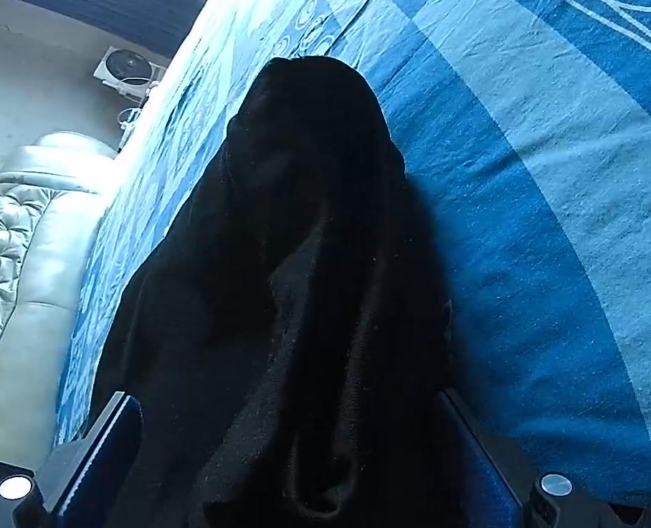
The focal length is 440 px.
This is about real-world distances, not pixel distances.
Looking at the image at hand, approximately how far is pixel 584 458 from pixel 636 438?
13 millimetres

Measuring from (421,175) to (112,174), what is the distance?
191.9 cm

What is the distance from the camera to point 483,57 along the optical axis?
0.479 feet

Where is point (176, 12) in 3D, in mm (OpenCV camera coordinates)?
(-958, -1716, 2486)

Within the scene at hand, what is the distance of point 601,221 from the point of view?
0.10m

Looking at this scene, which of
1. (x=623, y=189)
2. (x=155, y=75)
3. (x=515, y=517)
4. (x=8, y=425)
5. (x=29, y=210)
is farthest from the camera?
(x=155, y=75)

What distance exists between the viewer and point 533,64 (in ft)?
0.41

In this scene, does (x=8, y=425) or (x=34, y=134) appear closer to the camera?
(x=8, y=425)

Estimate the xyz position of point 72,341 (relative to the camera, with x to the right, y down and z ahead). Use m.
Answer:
(-0.833, 0.252, 1.259)

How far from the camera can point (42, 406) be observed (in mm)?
1088

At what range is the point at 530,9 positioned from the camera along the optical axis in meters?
0.13

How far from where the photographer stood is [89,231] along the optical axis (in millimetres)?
1544

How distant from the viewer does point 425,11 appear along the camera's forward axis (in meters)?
0.19

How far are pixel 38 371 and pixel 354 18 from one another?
1.38m

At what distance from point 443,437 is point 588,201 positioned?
0.07 m

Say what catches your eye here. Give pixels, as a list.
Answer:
- pants [300, 304]

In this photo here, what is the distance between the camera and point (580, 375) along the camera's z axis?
0.290ft

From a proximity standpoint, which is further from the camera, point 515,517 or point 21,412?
point 21,412
